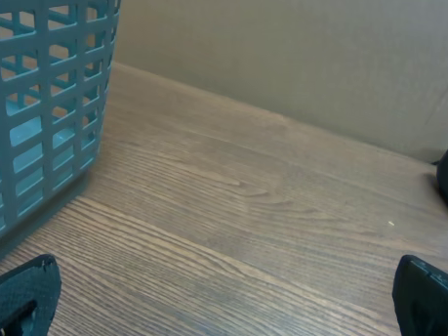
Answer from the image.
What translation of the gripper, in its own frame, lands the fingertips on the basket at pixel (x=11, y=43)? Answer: left 11.5 centimeters; up 5.4 centimeters; forward 11.2 centimeters
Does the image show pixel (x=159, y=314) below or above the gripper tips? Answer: below
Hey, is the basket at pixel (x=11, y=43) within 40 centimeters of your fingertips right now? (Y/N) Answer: Y
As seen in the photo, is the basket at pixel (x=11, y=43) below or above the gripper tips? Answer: above
